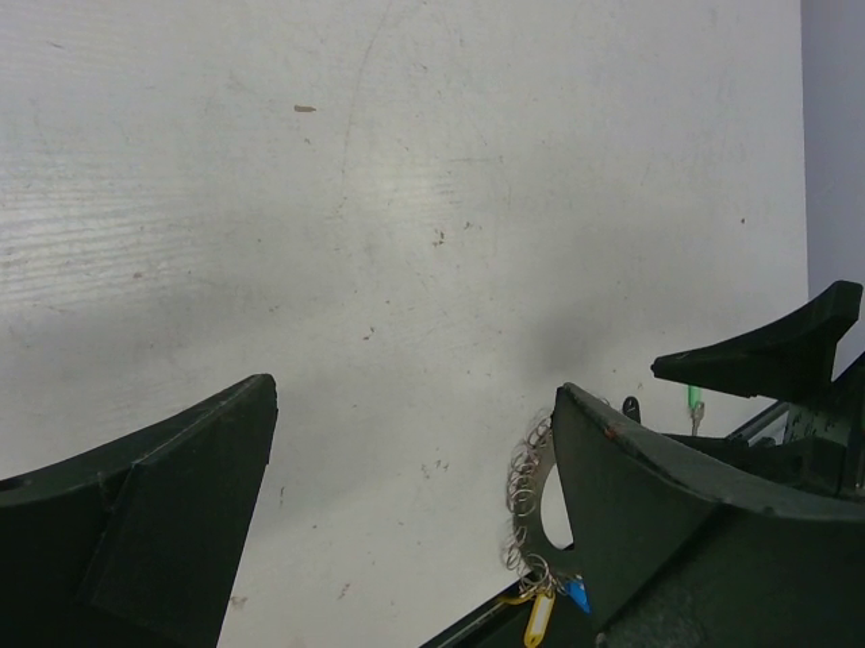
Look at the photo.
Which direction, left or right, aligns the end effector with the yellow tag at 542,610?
Right

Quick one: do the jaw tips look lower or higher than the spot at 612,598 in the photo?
Higher

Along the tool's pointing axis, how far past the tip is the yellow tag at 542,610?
~1.2 cm

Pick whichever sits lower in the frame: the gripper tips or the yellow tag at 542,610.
The yellow tag at 542,610

